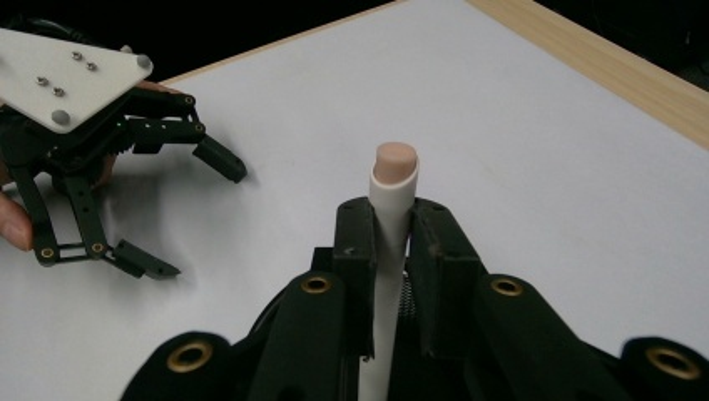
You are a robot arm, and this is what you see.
<question>Which is closest to the camera between the spot at pixel (131, 224) and the stick at (390, 208)?
(1) the stick at (390, 208)
(2) the spot at pixel (131, 224)</question>
<answer>(1)</answer>
<question>depth of the spot at pixel (664, 154)
(1) 71 mm
(2) 140 mm
(3) 278 mm
(4) 36 mm</question>
<answer>(3)</answer>
<question>Need the camera-distance difference: the spot at pixel (169, 139) minus the spot at pixel (102, 60).
(1) 108 mm
(2) 76 mm</question>
<answer>(2)</answer>
<question>What's the distance from my viewpoint to the spot at pixel (340, 314)?
(1) 61 mm
(2) 136 mm
(3) 203 mm
(4) 91 mm</question>
<answer>(1)</answer>
<question>Is the spot at pixel (652, 253) set back farther from the camera than the spot at pixel (671, 32)?
(1) Yes
(2) No</question>
<answer>(2)</answer>
